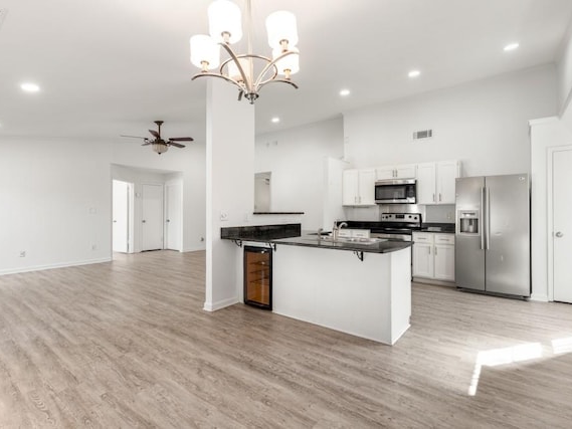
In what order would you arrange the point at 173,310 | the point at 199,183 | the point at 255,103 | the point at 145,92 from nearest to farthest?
the point at 173,310 < the point at 145,92 < the point at 255,103 < the point at 199,183

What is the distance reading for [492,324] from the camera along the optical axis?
3281 millimetres

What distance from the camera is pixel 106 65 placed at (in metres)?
3.75

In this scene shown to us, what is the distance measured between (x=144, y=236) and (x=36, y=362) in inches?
281

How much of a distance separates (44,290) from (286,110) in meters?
5.27

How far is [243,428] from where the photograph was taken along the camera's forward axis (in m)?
1.76

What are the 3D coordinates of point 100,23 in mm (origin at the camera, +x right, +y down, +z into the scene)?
(-1785, -1838, 2940)

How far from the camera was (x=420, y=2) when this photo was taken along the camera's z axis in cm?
282

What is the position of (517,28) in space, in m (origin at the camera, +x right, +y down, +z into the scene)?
(2.66, -2.14, 3.39)

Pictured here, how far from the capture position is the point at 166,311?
3.82 metres

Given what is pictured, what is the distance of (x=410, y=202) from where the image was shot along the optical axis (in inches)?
206

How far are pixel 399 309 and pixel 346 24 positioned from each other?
2.98 metres

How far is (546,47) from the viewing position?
388 centimetres

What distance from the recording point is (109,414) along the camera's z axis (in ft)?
6.25

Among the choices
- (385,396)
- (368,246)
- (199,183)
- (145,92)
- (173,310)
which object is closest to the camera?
(385,396)

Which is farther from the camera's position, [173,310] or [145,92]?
[145,92]

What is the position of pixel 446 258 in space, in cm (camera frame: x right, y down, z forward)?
(262, 72, 482)

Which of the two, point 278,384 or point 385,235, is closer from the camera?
point 278,384

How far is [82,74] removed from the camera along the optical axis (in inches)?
155

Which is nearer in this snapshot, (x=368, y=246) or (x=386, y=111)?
(x=368, y=246)

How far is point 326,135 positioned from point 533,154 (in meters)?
4.11

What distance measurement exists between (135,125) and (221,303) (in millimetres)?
4524

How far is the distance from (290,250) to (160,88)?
3.14 m
